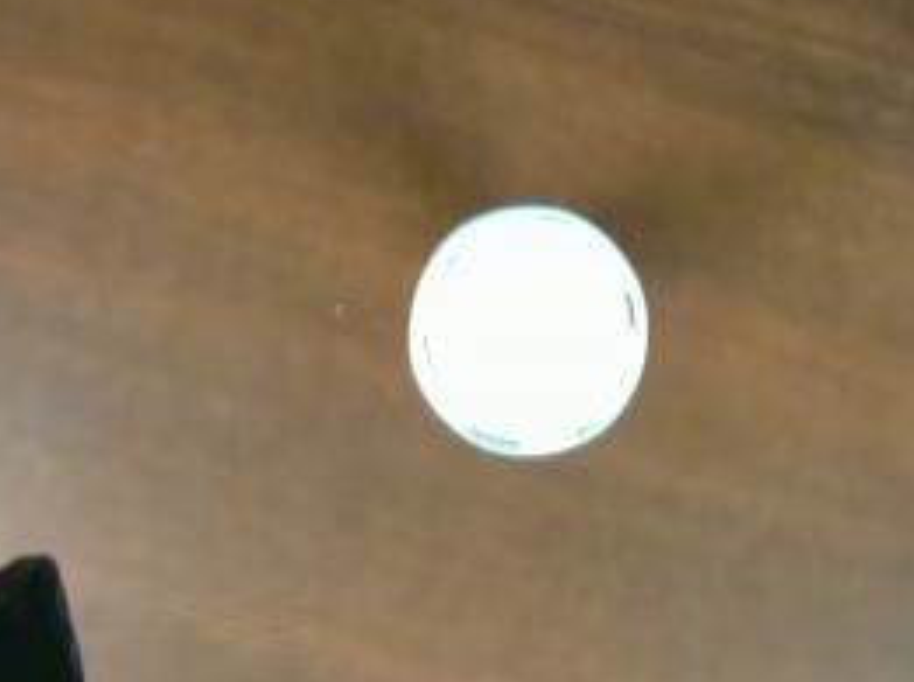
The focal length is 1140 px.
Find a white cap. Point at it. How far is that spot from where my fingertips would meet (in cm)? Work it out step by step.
Where the fingertips would meet: at (521, 612), depth ≈ 9.5 cm
White cap: at (527, 316), depth ≈ 16.3 cm
Ahead = object depth - fingertip depth = 16.3 - 9.5 = 6.8 cm
Right of the fingertips ≈ 0.0 cm
Down from the fingertips ≈ -1.9 cm
Total distance = √(ahead² + right² + down²) = √(6.8² + 0.0² + (-1.9)²) = 7.1 cm
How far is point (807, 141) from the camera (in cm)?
30.4
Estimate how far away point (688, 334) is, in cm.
30.1
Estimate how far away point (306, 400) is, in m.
0.30
